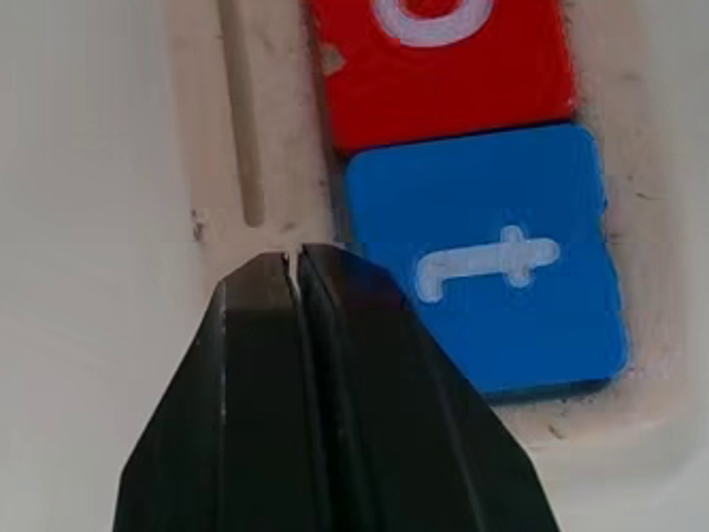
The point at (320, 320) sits 76 millimeters from the camera.
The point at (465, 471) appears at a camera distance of 66 millimeters.
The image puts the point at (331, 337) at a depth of 73 millimeters.
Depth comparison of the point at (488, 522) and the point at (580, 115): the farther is the point at (580, 115).
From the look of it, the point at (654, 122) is 119 millimeters from the camera.
